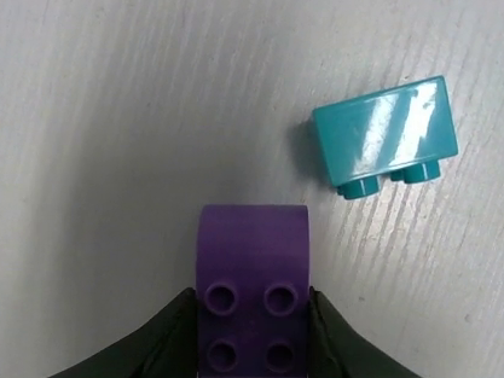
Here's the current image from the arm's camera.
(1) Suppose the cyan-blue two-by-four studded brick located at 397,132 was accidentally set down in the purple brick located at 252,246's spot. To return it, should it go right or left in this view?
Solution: right
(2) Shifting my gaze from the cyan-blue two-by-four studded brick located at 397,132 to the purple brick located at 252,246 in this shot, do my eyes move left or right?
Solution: left
